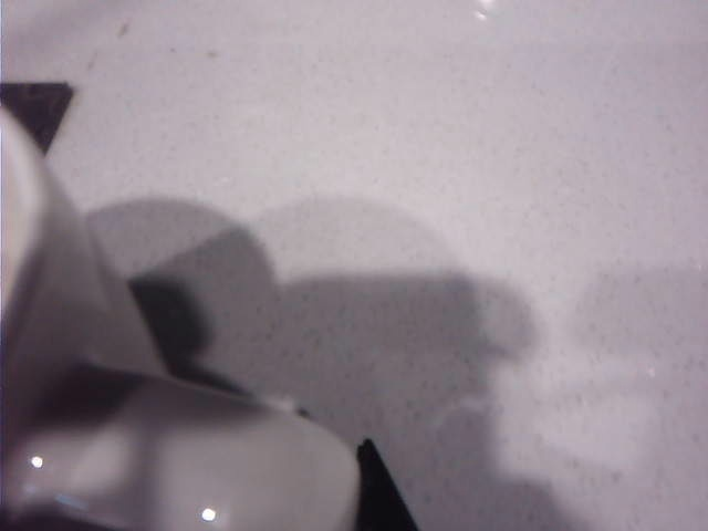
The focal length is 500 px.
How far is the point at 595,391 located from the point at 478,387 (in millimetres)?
33

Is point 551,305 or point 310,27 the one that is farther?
point 310,27

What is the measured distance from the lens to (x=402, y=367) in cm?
14.6

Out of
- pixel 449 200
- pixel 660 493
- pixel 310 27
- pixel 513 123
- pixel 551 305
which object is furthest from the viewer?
pixel 310 27

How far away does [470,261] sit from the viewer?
16.5 centimetres

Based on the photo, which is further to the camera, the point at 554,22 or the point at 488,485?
the point at 554,22

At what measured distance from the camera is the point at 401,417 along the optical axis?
0.138 metres

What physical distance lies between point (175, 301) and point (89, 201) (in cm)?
5.5

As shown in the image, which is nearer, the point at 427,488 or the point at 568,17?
the point at 427,488

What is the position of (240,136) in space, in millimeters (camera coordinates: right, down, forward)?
(-47, -50, 197)

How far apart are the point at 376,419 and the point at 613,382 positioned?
0.068m

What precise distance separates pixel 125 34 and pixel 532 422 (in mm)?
233

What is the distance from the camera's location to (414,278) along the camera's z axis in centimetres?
16.2

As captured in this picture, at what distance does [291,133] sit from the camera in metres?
0.198

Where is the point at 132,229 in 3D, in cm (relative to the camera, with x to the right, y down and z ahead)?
(-7.7, -1.2, 17.1)

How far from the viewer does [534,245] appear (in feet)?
0.554

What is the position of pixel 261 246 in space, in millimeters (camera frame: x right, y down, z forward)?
(-33, -6, 168)

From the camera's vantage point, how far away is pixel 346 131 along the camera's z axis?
0.198 m

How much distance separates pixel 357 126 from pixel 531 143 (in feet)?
0.222

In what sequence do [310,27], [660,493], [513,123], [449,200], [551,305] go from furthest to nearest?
[310,27], [513,123], [449,200], [551,305], [660,493]

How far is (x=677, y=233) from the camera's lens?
0.563ft

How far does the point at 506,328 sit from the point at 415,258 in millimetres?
36

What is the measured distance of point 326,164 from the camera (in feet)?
0.619
